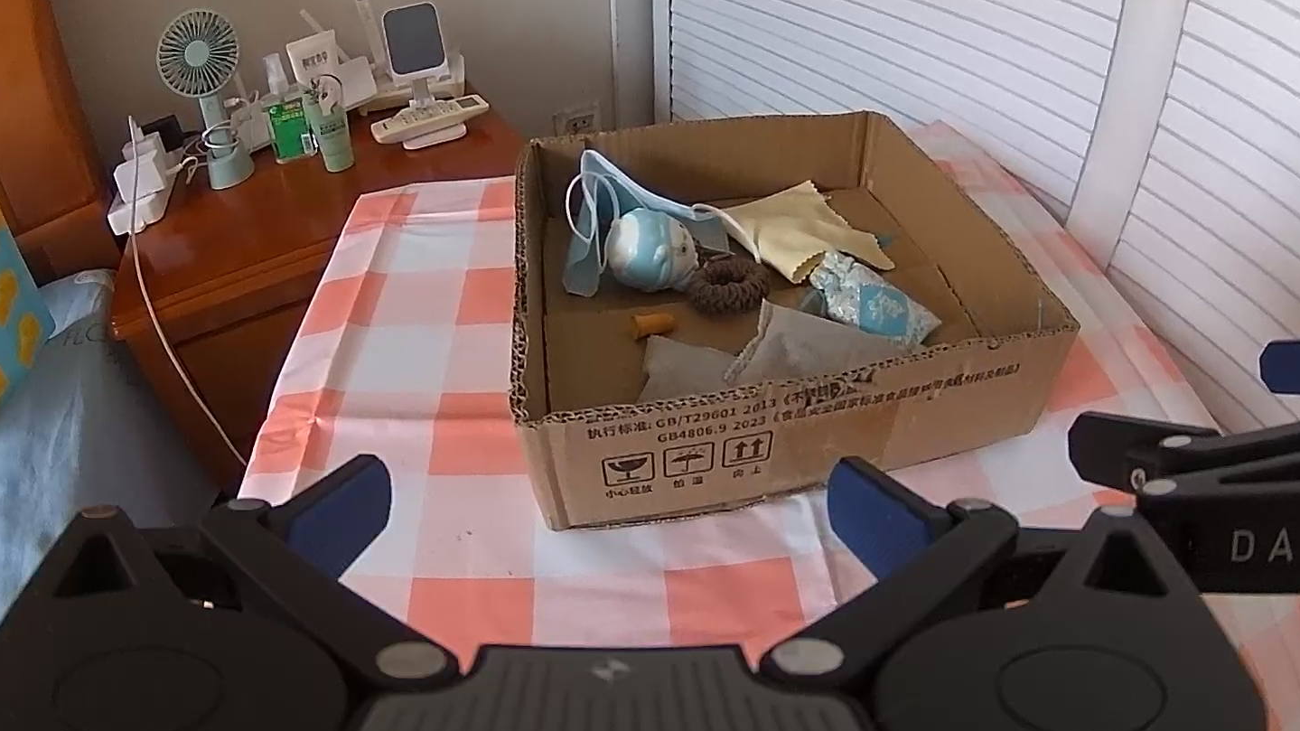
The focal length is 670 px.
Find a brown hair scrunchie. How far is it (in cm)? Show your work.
Pixel: (730, 285)
Edges: (686, 295), (766, 275)
Size in pixels = √((766 − 686)² + (295 − 275)²) = 82 px
True size ≈ 4.7 cm
Depth = focal length × true size / size in pixels = 670 × 4.7 / 82 = 38.4 cm
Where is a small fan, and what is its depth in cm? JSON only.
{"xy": [198, 51], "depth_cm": 62.2}
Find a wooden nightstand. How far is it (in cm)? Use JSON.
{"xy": [233, 264], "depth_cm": 57.5}
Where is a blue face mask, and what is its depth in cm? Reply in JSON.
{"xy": [609, 194], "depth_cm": 40.3}
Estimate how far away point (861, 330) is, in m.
0.336
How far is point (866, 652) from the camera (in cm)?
5.9
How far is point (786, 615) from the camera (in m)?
0.250
